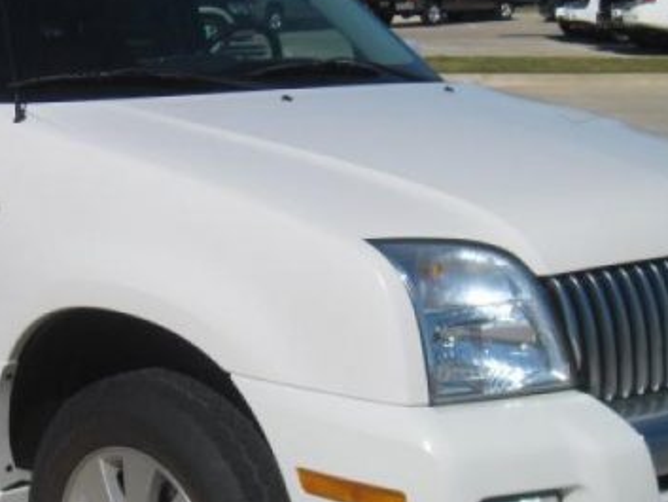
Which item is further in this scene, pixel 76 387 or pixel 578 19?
pixel 578 19

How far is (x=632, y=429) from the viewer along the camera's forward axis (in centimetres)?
320

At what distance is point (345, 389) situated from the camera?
10.1ft

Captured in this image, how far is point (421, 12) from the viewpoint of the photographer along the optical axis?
136 feet

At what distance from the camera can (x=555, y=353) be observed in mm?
3191

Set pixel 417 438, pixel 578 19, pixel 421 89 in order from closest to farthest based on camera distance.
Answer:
1. pixel 417 438
2. pixel 421 89
3. pixel 578 19

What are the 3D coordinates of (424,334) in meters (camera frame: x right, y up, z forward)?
(0.18, -0.16, 3.07)

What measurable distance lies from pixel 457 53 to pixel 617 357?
78.8 feet

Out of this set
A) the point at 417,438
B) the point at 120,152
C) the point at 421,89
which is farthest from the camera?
the point at 421,89

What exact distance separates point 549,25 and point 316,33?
35040mm

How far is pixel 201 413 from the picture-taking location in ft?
10.8

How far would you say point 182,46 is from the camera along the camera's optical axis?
4443mm

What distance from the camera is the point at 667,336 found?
11.2ft

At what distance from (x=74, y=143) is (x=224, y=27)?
3.55 ft

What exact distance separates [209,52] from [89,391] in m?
1.28

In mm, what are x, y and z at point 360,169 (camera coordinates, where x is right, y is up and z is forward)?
(57, 180, 3481)

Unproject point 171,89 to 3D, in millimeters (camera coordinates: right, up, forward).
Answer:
(-434, 429, 4150)

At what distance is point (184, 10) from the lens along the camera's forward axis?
4.56m

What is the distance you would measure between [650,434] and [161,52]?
1.86 m

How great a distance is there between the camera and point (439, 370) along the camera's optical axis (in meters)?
3.08

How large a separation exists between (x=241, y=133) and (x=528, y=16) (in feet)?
144

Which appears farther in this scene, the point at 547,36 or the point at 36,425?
the point at 547,36

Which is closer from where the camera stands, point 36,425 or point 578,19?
point 36,425
